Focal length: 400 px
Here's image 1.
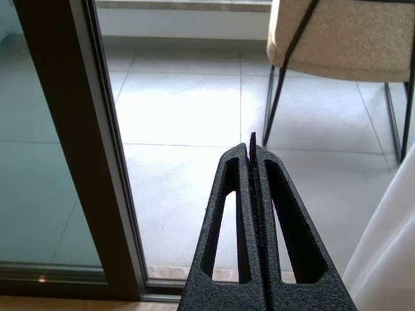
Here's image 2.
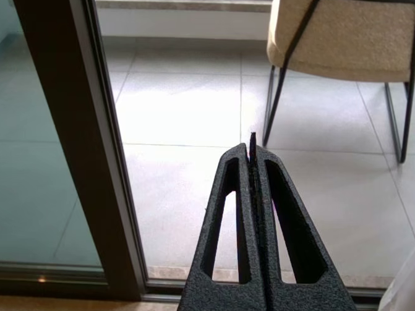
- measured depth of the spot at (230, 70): 7.3 feet.
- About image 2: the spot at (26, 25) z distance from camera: 2.0 feet.
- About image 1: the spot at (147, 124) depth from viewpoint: 6.0 feet.
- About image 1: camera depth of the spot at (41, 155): 2.8 feet.
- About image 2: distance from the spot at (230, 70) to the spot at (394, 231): 4.1 feet.
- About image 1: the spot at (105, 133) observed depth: 2.6 feet.
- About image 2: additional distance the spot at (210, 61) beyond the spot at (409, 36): 3.3 feet.
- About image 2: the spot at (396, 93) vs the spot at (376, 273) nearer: The spot at (376, 273).
